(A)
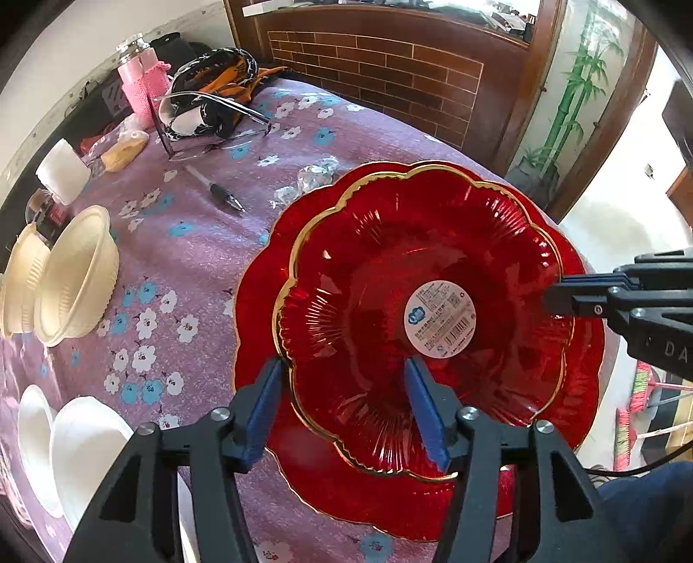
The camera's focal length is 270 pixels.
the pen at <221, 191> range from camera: 20.8 centimetres
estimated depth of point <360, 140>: 21.8 centimetres
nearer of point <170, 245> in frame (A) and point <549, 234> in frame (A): point <549, 234> in frame (A)
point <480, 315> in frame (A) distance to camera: 14.7 centimetres
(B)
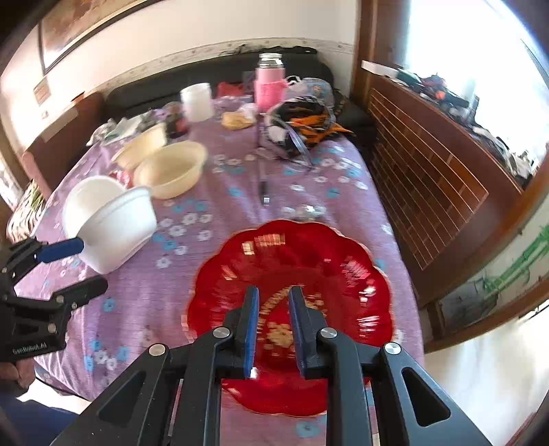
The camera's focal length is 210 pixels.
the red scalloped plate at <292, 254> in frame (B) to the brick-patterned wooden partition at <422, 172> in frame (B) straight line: 83.6 centimetres
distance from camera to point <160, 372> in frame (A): 15.1 centimetres
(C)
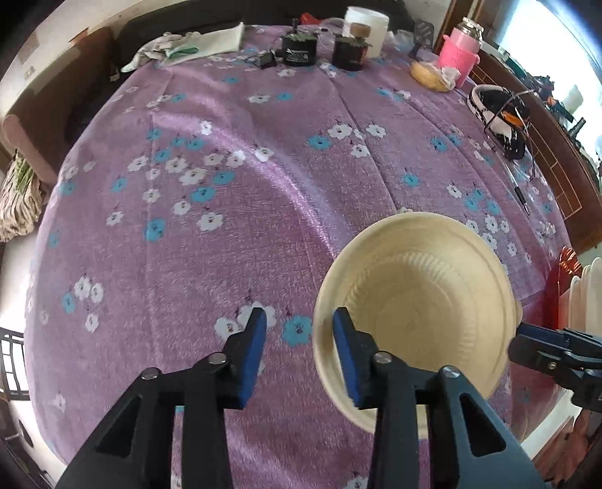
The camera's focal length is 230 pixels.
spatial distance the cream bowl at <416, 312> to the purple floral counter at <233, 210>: 16.5 centimetres
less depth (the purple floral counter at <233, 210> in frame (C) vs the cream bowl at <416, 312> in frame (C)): the cream bowl
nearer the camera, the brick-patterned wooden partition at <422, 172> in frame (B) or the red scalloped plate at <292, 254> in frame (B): the red scalloped plate
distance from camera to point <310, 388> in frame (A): 12.2 centimetres
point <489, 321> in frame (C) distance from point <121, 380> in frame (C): 28.8 centimetres
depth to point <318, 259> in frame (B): 24.4 centimetres
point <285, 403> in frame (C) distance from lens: 13.7 centimetres
